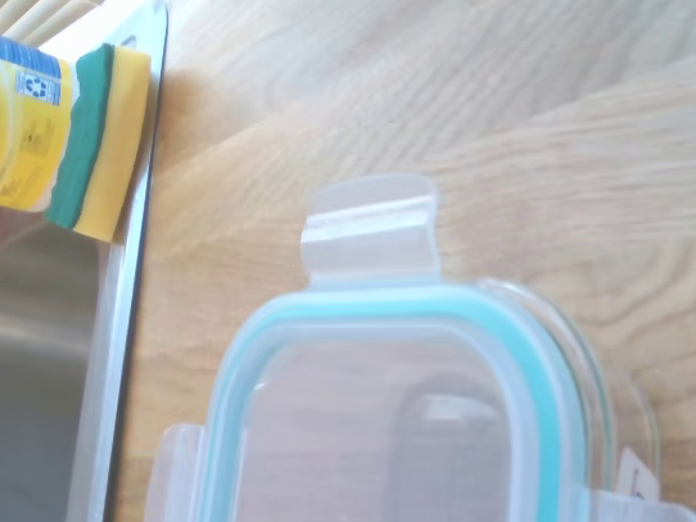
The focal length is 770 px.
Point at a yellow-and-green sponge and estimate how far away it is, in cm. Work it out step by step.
Position in the image: (102, 132)
Edge pixels: (81, 232), (119, 46)
Apparent span = √((119 - 81)² + (232 - 46)²) = 190 px
Real span ≈ 10.2 cm
Distance = focal length × real span / apparent span = 770 × 10.2 / 190 = 41.3 cm
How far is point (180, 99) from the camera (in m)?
0.425
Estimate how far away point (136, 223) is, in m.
0.424
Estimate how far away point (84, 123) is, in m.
0.424
